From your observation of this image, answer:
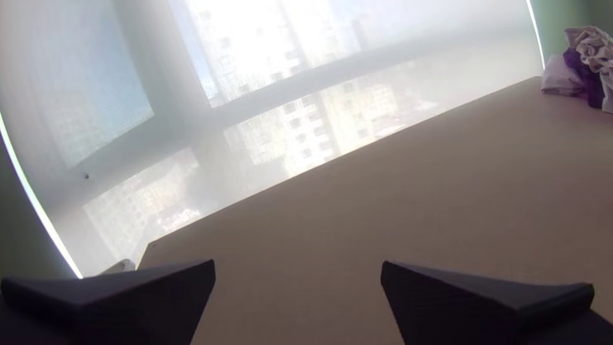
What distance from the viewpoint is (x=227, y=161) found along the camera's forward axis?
2.185ft

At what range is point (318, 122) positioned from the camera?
69.6 cm

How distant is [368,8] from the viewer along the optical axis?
0.644 m

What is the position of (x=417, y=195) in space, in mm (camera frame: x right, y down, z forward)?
(135, 26, 329)

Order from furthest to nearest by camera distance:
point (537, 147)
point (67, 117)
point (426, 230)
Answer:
point (67, 117)
point (537, 147)
point (426, 230)

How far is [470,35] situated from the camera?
2.397 ft

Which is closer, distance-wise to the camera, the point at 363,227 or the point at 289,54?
the point at 363,227

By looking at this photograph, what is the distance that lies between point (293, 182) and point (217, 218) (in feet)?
0.468

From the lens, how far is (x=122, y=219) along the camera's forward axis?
628 mm

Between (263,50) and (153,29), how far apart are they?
0.887 ft

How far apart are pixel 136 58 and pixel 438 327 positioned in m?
0.715

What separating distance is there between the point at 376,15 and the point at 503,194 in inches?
22.99

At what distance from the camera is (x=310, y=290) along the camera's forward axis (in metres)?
0.245

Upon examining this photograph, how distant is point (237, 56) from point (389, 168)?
1.405 ft

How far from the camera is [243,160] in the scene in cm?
67.5

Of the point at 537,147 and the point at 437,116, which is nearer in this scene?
the point at 537,147

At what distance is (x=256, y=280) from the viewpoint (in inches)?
11.15

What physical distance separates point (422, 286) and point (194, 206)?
67.5 centimetres

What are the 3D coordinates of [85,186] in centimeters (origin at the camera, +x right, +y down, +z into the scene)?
(-57.2, 2.4, 57.9)

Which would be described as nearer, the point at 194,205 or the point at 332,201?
the point at 332,201

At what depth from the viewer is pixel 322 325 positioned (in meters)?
0.203

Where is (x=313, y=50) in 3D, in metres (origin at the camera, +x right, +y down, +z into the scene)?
(0.017, -0.294, 0.645)

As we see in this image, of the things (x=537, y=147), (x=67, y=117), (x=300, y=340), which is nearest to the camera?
(x=300, y=340)
